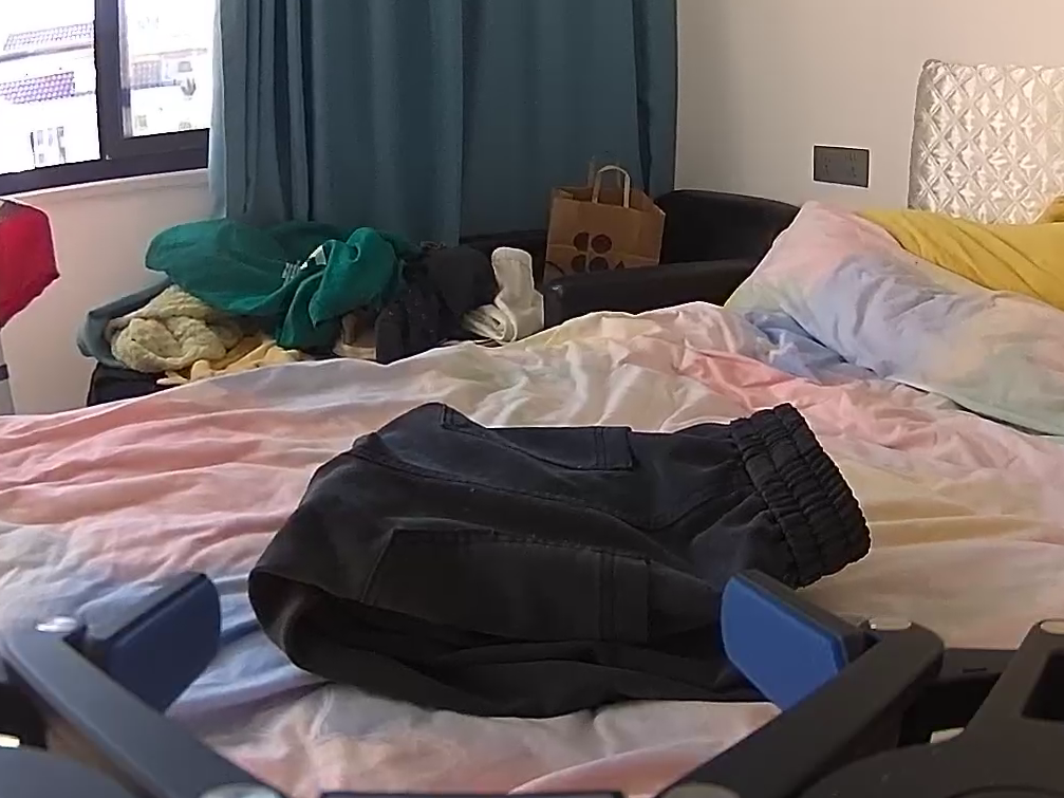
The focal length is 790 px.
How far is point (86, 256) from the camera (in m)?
1.814
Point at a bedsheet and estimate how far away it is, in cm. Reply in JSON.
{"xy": [1026, 468], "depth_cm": 61.2}
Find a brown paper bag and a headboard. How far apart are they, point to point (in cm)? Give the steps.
Brown paper bag: at (597, 230), depth ≈ 188.7 cm
Headboard: at (1002, 140), depth ≈ 108.4 cm
Difference across the image ≈ 60.7 cm
Depth difference = 188.7 - 108.4 = 80.3 cm
Total distance = √(difference across the image² + depth difference²) = √(60.7² + 80.3²) = 100.7 cm
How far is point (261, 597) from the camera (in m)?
0.429
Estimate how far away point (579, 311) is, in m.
1.437
